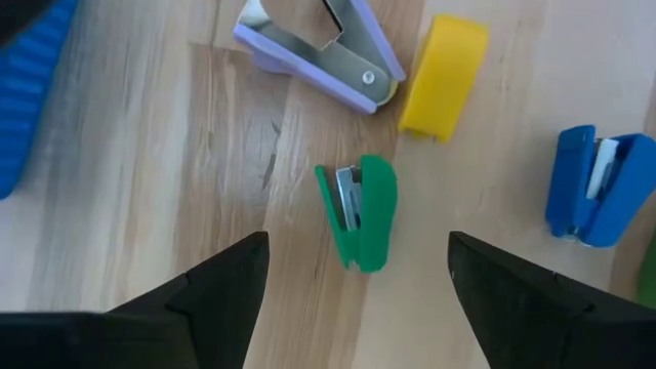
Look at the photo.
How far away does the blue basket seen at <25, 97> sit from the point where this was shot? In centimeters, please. 11.4
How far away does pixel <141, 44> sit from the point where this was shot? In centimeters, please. 12.6
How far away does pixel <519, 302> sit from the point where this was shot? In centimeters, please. 7.3
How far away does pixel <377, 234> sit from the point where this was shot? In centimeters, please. 10.8
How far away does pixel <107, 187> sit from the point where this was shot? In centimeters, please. 12.7
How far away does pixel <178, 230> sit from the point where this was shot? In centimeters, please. 12.7
